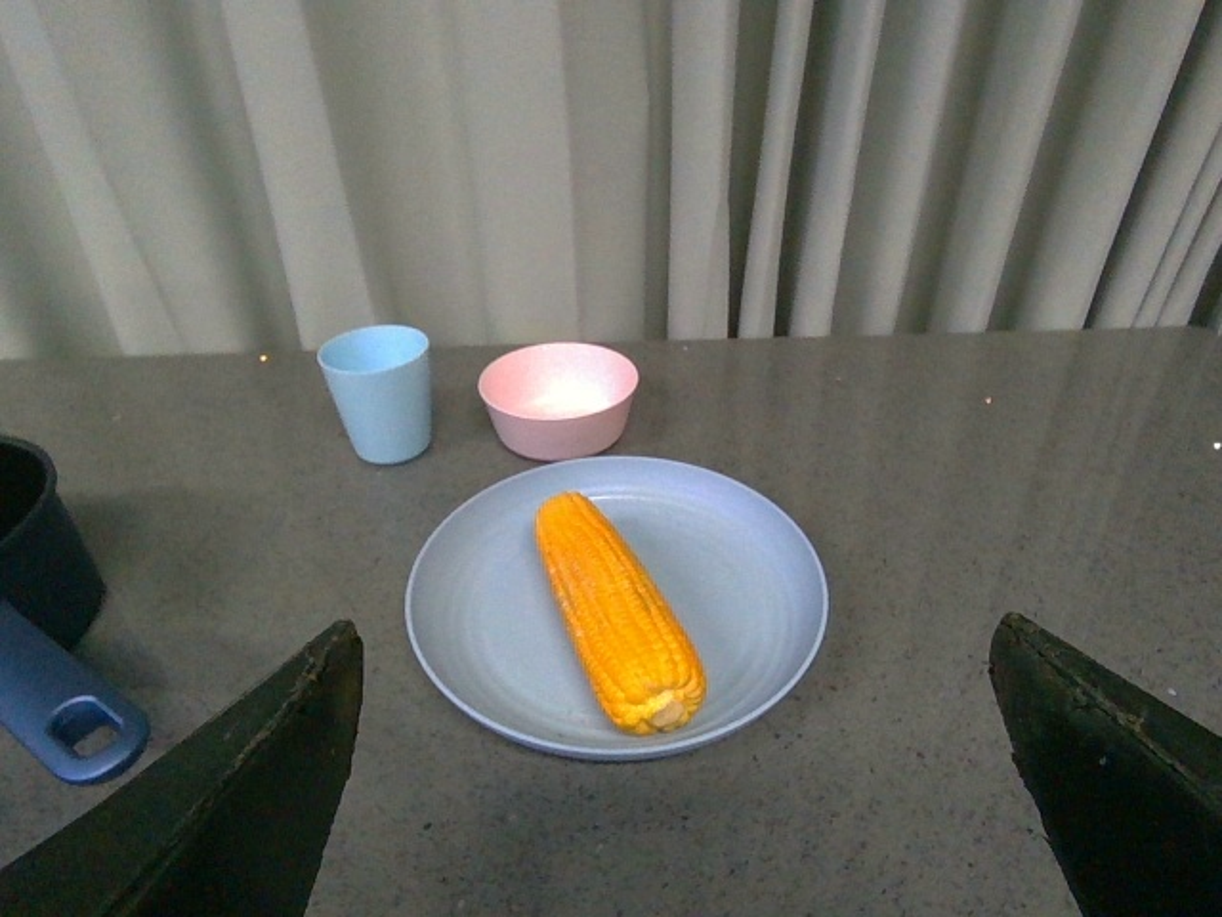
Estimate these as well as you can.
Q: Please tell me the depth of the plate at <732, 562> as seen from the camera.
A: roughly 0.455 m
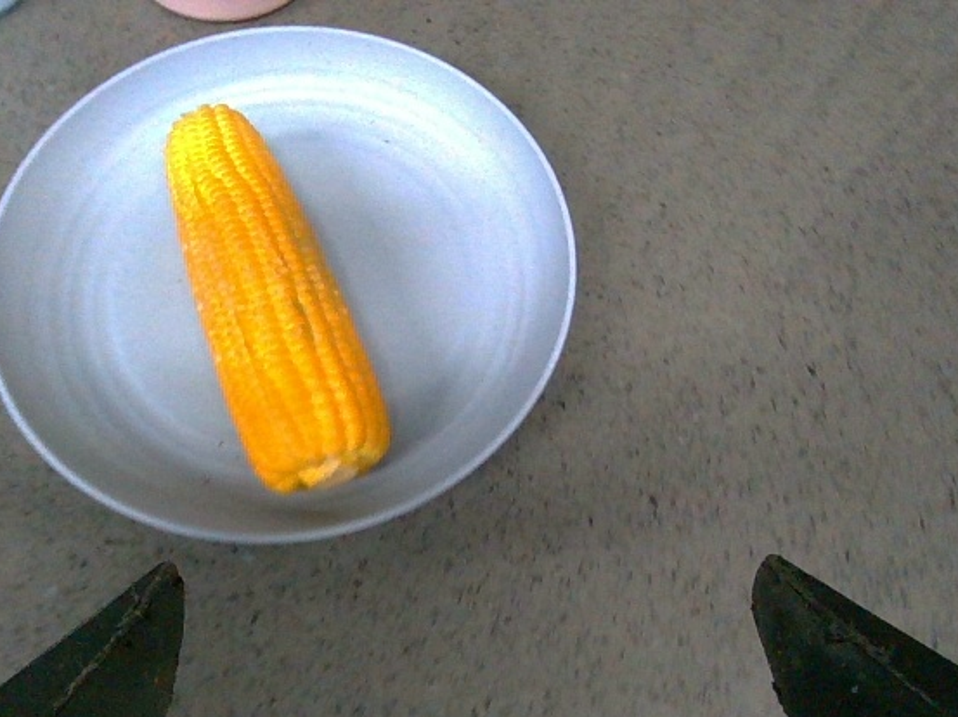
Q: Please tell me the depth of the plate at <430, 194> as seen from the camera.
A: roughly 0.297 m
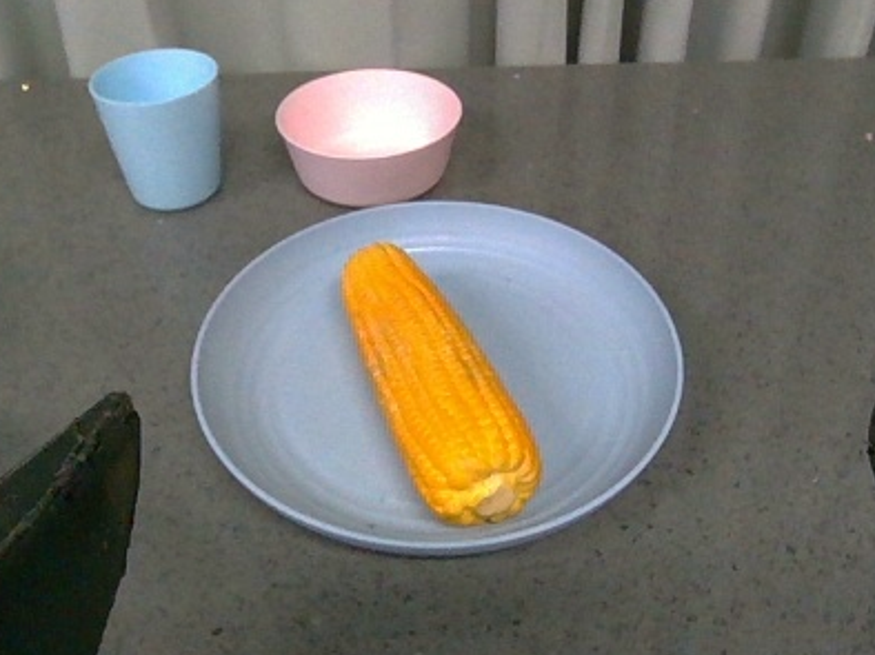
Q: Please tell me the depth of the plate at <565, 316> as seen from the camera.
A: roughly 0.461 m
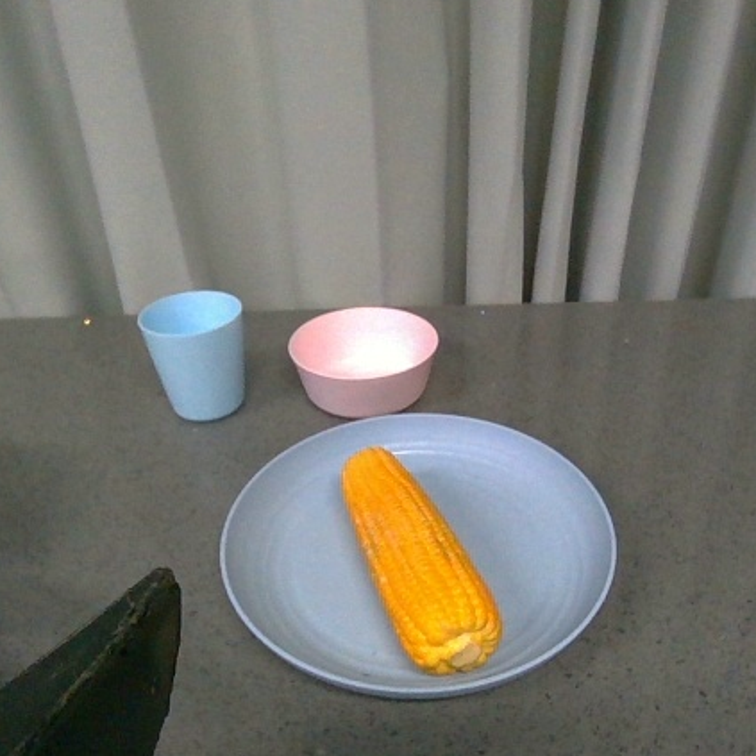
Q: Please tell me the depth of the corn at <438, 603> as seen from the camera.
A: roughly 0.345 m
